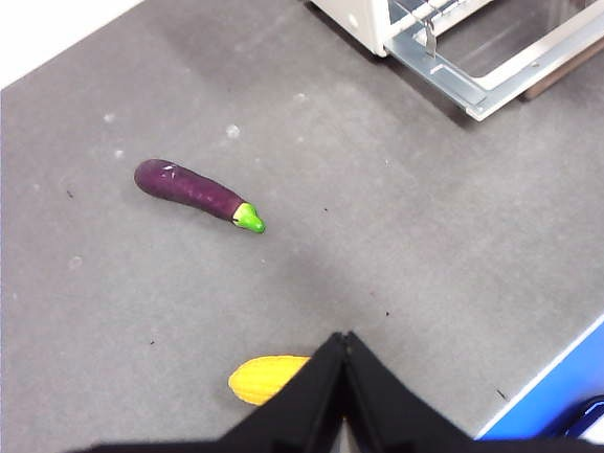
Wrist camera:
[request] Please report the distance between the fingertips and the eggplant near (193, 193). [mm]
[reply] 421 mm.
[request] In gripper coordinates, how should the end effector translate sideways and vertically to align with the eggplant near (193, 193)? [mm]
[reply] 159 mm left; 46 mm down.
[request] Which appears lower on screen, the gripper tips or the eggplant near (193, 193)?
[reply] The gripper tips.
